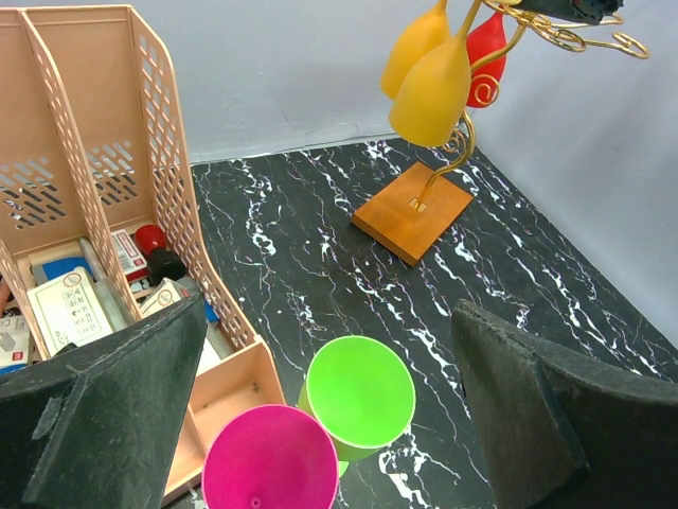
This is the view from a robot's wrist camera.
The spot at pixel (575, 407) is less than 10 centimetres from camera, true? Answer: yes
Depth reading at the spot at pixel (530, 426)? (Unit: cm) Spell it out. Answer: nine centimetres
Can you tell how far the green cup @ (360, 391) is from the camera? (Unit: cm) Spell it out. Answer: thirty-five centimetres
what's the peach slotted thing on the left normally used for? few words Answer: holding files or magazines upright
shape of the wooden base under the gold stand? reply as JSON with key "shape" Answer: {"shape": "square"}
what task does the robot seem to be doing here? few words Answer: hanging cups on a rack, or taking them off
